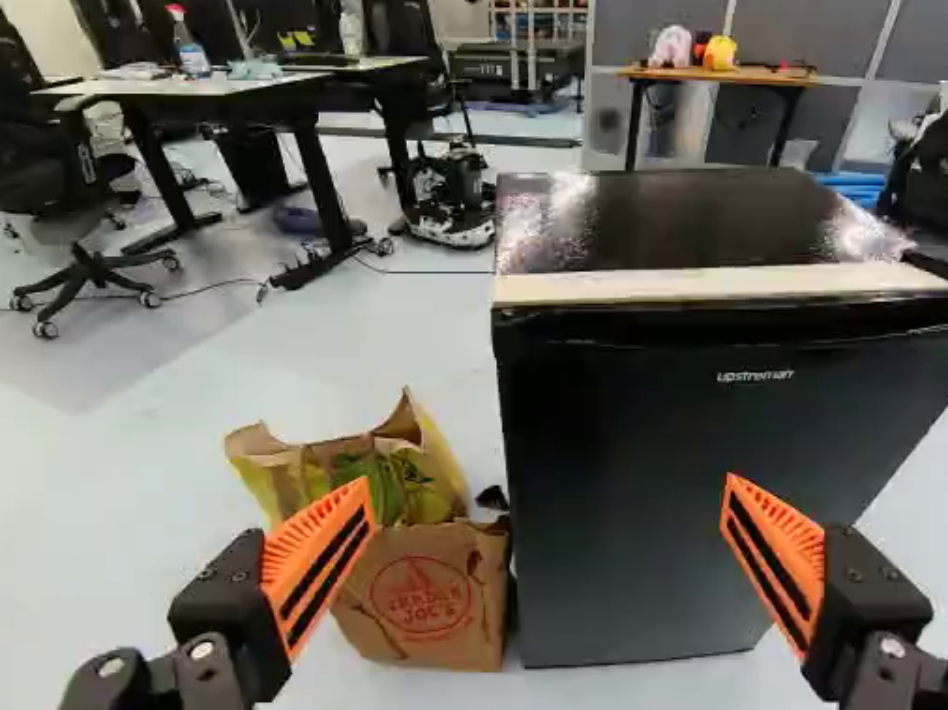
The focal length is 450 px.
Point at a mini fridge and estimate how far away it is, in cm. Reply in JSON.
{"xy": [673, 467], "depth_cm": 46.9}
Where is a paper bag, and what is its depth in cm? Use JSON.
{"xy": [426, 607], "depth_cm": 79.6}
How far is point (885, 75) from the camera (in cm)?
238.6
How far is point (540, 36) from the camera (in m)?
5.50
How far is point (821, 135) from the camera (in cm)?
266.1
